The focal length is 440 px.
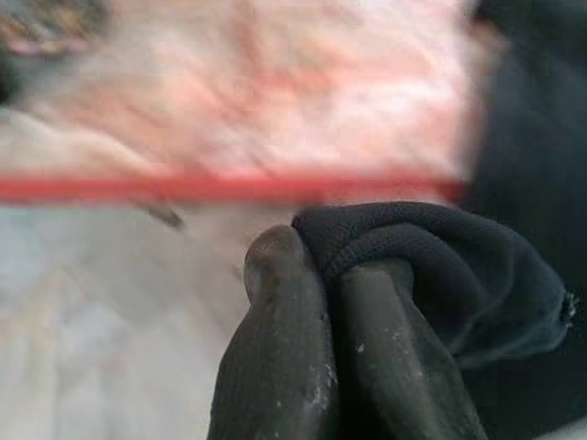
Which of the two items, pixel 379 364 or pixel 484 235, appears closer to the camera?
pixel 379 364

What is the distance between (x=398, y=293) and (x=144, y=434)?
877 mm

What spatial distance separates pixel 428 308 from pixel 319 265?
28 mm

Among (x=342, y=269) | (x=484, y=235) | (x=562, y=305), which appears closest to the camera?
(x=342, y=269)

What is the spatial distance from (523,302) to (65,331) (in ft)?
3.48

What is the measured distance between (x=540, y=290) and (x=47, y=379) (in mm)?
1010

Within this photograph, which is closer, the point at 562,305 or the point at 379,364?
the point at 379,364

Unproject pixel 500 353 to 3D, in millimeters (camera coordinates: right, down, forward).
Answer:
(54, 35, 113)

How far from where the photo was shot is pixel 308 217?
0.09 meters

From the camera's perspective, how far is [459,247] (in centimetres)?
9.7

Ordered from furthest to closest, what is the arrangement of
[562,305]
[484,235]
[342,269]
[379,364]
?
[562,305], [484,235], [342,269], [379,364]

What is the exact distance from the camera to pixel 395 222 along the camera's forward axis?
0.09 metres

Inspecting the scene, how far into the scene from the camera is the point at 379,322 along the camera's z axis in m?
0.06

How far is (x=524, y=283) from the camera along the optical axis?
0.363 ft

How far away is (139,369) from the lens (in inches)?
35.05

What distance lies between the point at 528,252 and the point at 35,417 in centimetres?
98.7

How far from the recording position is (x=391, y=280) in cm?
7.3

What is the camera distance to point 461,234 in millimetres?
97

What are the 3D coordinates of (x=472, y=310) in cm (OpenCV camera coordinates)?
(3.8, 1.9, 9.1)

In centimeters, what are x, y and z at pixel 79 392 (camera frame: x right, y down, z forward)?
(-43.3, 35.0, 85.5)

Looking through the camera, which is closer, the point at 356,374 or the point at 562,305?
the point at 356,374

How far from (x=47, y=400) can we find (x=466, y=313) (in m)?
0.99

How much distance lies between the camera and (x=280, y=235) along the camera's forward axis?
0.292 feet
